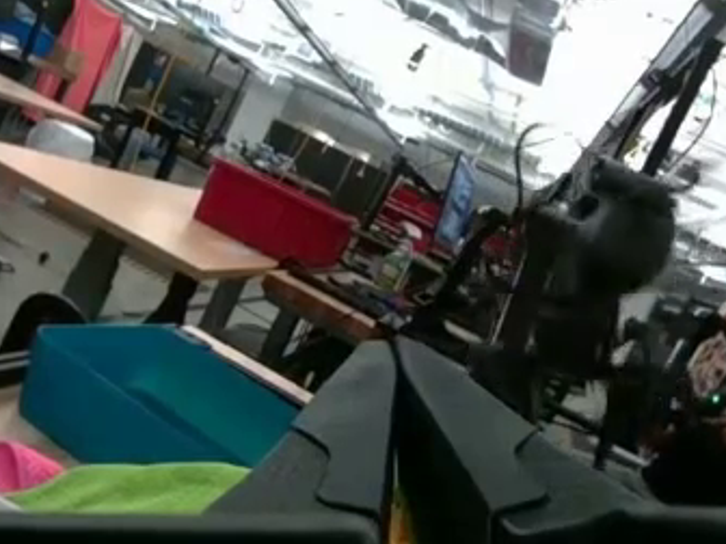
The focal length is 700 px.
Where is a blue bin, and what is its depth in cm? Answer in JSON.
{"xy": [141, 415], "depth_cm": 52.0}
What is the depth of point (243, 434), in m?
0.67
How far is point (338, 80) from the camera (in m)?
5.26
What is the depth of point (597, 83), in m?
5.15
